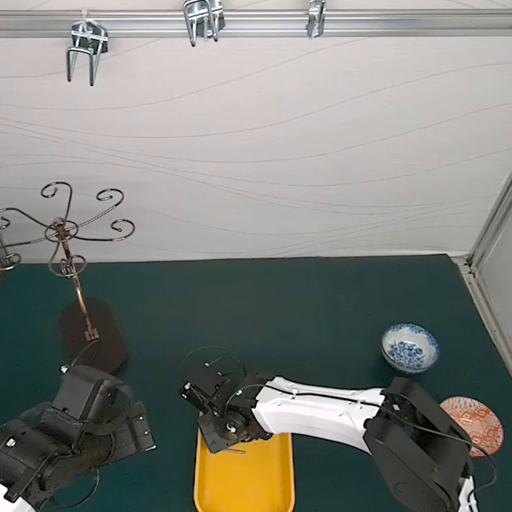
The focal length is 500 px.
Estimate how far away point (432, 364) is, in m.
0.994
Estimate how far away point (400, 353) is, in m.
1.059
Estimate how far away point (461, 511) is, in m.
0.558
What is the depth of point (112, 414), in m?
0.666
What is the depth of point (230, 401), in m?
0.697
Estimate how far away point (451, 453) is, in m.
0.541
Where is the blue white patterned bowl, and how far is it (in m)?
(411, 348), 1.058 m
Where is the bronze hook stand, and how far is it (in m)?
(93, 336), 1.072 m
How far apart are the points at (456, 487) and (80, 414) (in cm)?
41.6
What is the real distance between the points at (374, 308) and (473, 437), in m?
0.350
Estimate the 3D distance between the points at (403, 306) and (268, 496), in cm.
56.3
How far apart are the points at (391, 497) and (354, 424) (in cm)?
9.7
